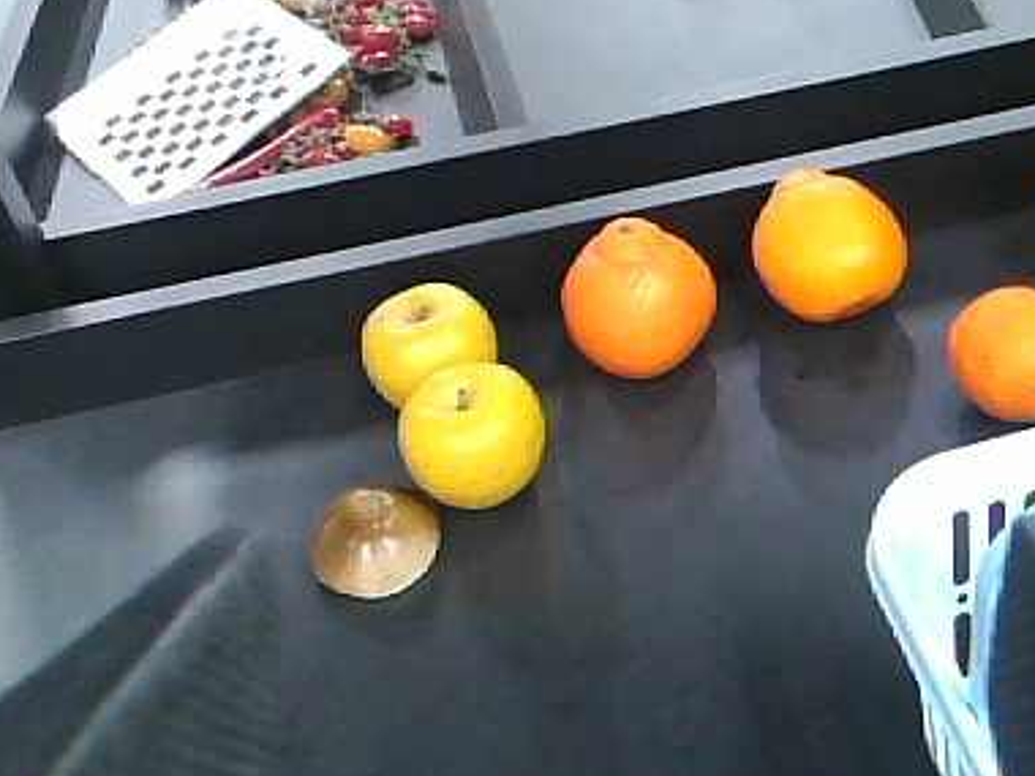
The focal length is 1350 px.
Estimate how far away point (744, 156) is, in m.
0.96
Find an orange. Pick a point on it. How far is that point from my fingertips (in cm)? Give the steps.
Where the fingertips would meet: pixel (647, 615), depth ≈ 12.0 cm
Orange: pixel (826, 243), depth ≈ 79.1 cm
Forward = object depth - fingertip depth = 79.1 - 12.0 = 67.1 cm
Right of the fingertips ≈ 10.7 cm
Down from the fingertips ≈ -5.1 cm
Total distance = √(forward² + right² + down²) = √(67.1² + 10.7² + (-5.1)²) = 68.1 cm
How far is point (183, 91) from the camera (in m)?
1.11
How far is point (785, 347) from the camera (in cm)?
83.2
